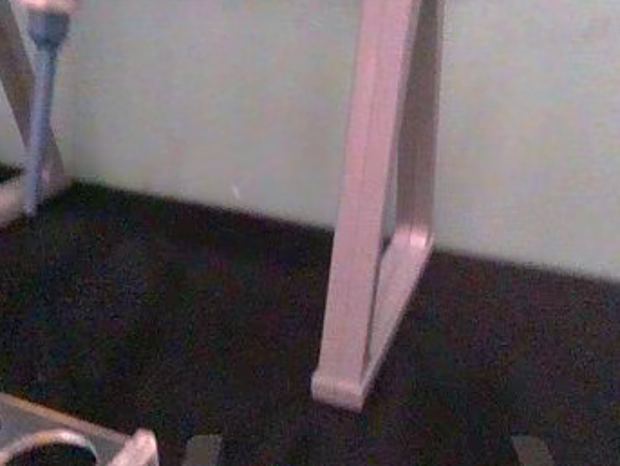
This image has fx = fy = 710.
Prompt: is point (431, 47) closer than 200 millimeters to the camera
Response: Nope.

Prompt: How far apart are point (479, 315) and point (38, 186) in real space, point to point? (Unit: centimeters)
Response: ~24.6 centimeters

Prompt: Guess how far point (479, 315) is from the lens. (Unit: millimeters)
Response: About 405 millimeters.

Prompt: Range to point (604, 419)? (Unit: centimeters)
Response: Maybe 32.8 centimeters.

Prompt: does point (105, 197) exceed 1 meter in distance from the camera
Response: Nope.

